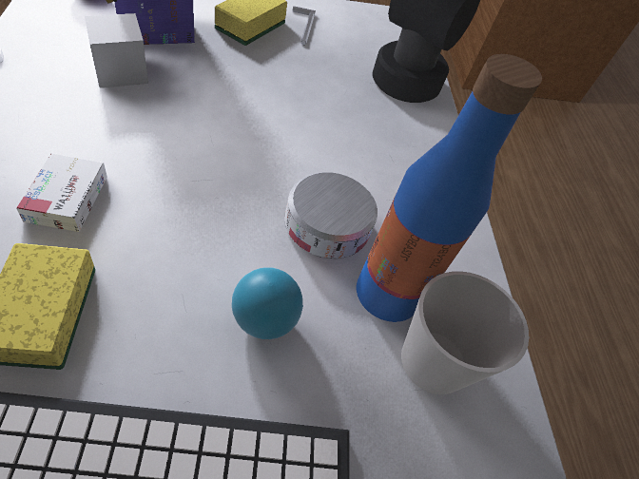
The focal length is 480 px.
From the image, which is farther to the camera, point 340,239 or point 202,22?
point 202,22

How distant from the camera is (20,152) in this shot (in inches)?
18.39

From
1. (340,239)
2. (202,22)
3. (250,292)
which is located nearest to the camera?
(250,292)

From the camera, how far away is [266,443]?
33.1cm

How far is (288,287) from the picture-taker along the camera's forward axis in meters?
0.367

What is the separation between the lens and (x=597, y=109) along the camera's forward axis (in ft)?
6.871

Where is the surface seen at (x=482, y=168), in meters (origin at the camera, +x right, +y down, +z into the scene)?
(0.098, -0.043, 0.299)

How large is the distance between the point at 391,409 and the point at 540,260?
130.6 centimetres

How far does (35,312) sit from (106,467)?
0.404ft

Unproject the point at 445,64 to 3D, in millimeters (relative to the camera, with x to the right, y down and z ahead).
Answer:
(159, -223, 627)

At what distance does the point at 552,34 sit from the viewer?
184.8 centimetres

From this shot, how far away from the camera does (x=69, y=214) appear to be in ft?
1.343

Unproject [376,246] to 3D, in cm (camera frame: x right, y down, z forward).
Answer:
(4.4, 0.6, 38.8)

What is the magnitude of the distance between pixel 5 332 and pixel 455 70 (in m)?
2.092

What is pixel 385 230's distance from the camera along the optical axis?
36.6 cm

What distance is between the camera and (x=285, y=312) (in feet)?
1.184

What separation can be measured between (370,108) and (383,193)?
0.461ft

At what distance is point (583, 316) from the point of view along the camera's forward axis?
4.684ft

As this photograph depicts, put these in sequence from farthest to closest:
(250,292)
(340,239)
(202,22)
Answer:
(202,22) → (340,239) → (250,292)

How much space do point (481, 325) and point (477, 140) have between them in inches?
6.68

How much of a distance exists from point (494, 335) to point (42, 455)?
329 millimetres
